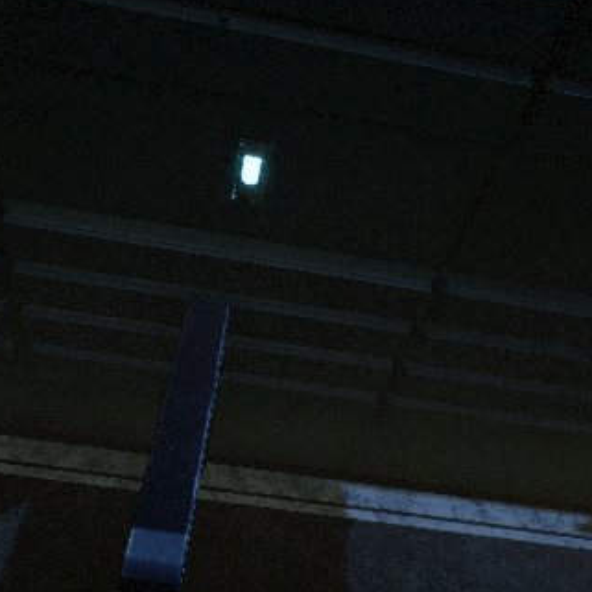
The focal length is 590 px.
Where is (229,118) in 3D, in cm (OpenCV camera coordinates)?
(-75, -203, 649)

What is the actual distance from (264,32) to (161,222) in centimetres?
311

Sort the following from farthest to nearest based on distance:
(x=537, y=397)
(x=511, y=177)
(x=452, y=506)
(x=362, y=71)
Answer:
1. (x=452, y=506)
2. (x=537, y=397)
3. (x=511, y=177)
4. (x=362, y=71)

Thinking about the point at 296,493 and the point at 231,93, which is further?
the point at 296,493

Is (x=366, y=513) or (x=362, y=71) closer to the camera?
(x=362, y=71)

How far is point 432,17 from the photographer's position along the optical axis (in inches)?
208

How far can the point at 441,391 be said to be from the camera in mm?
9923

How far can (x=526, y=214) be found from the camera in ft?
24.0

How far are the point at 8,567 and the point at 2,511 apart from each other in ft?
3.09

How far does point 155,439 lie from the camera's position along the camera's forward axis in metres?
7.08

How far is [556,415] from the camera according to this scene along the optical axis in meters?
10.3

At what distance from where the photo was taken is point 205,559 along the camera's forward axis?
11.2 m

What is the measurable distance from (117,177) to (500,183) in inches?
185

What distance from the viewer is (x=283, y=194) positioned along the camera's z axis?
7.27 metres

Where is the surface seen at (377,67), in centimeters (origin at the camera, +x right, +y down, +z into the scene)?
(82, -233, 570)

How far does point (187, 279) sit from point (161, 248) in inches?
25.5

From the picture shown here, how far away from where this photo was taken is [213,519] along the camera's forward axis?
11.6 m

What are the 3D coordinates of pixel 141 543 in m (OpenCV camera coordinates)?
(-1.56, 2.43, 6.37)

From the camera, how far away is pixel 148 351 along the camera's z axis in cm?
952

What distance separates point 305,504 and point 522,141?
843cm

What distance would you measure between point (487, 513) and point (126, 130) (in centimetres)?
1046

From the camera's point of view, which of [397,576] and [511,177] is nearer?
[511,177]

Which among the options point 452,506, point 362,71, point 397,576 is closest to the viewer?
point 362,71
